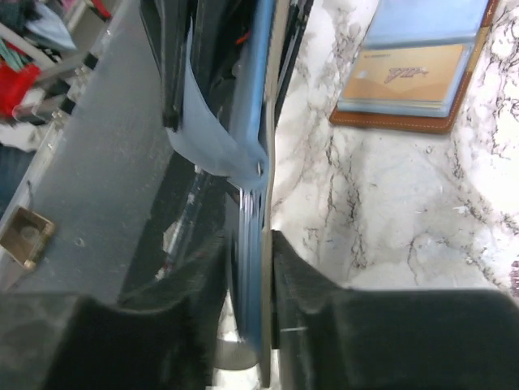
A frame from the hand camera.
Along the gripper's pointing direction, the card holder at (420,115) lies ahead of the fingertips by 13 cm.
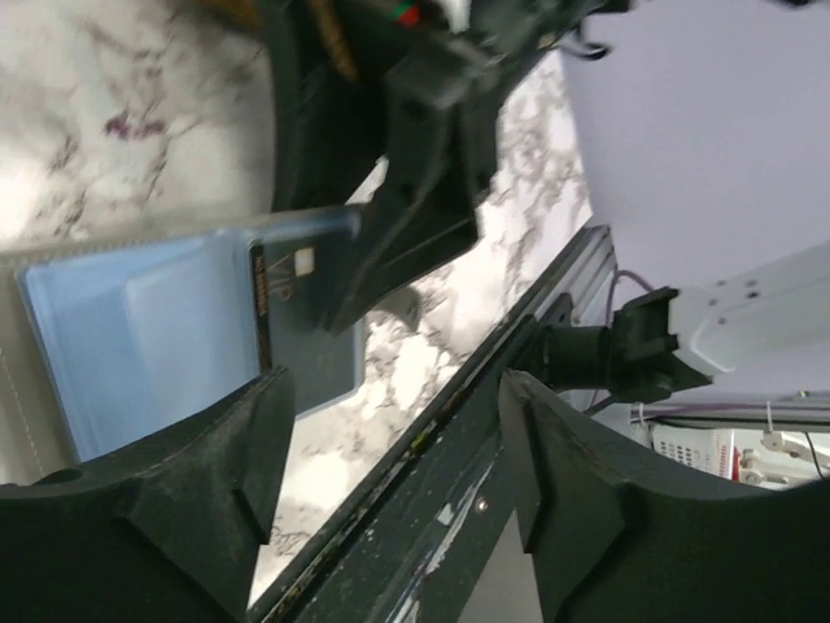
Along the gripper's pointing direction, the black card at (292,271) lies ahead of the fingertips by 7 cm.
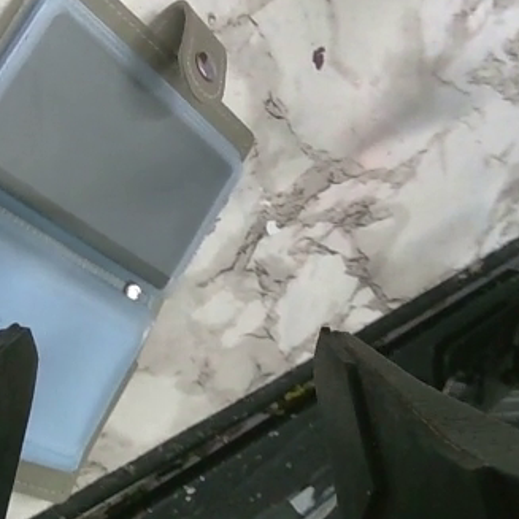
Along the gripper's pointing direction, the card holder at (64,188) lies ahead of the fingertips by 6 cm.
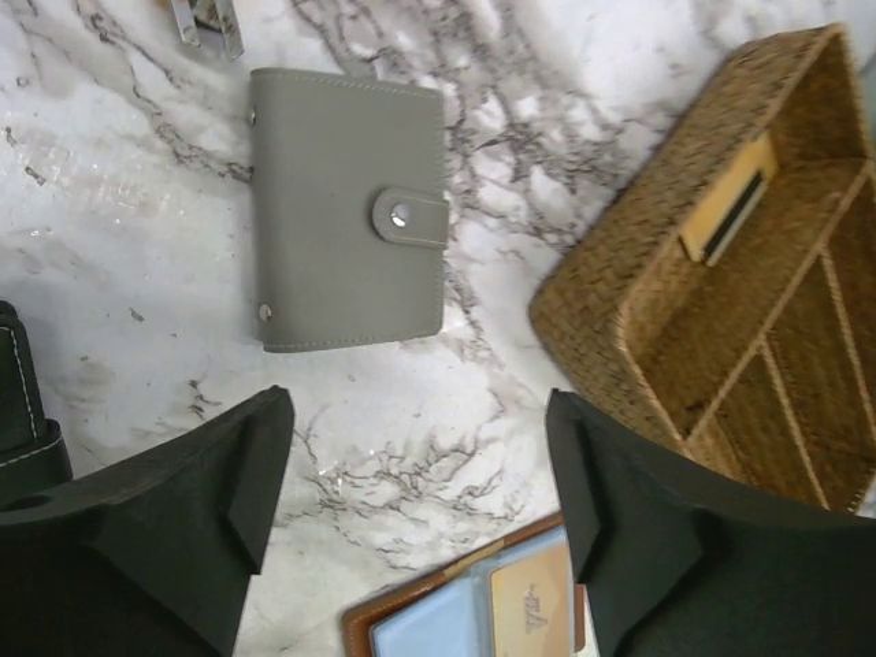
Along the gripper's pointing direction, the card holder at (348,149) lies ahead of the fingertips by 10 cm.
